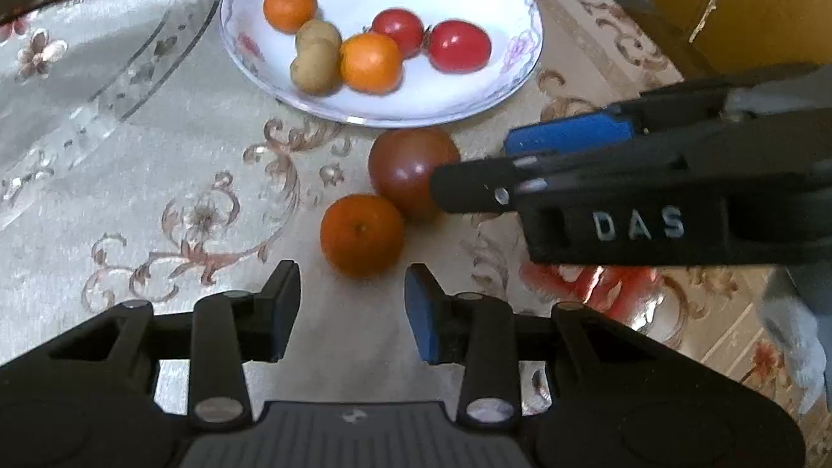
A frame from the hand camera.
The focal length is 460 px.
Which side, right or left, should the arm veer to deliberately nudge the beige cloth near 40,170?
Left.
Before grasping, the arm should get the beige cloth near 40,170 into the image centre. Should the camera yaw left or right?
Left.
